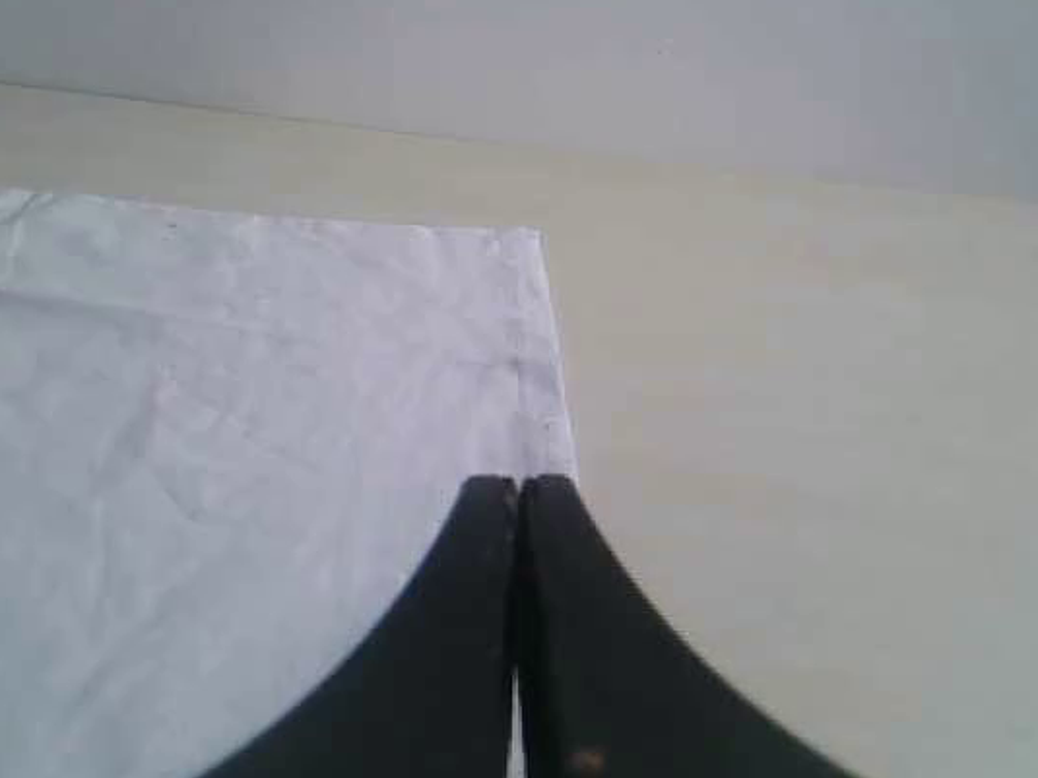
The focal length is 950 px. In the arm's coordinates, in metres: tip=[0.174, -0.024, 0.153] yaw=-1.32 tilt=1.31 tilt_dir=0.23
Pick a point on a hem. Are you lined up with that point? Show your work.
Hem: pixel (542, 350)
Spot straight below the gripper: below the image
Offset right in the image ~ 0.036 m
Offset up in the image ~ 0.277 m
Image right, in the arm's axes = (cos(yaw), sin(yaw)) = (cos(-1.32), sin(-1.32)) = (0.248, -0.969)
Image up, in the arm's axes = (-sin(yaw), cos(yaw)) = (0.969, 0.248)
Move = offset right * image right + offset up * image up = 0.036 * (0.248, -0.969) + 0.277 * (0.969, 0.248) = (0.277, 0.034) m
Goal = tip + move = (0.174, -0.024) + (0.277, 0.034) = (0.451, 0.010) m
Distance to move = sqrt(0.277**2 + 0.034**2) = 0.279 m
Lined up (within 0.02 m)? 0.279 >= 0.02, so no
